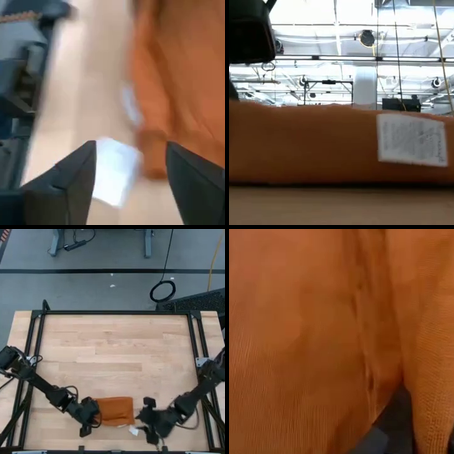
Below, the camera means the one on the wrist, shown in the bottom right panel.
Question: Looking at this photo, what's the depth of the cloth seen at (279, 310)? Report lengths in m.
Answer: 0.114m.

Question: Checking: how far is the towel seen at (435, 424) from my camera right now? Report lengths in m.
Answer: 0.071m.

Question: camera to point (358, 272) distance pls
Report lengths in m.
Answer: 0.127m.

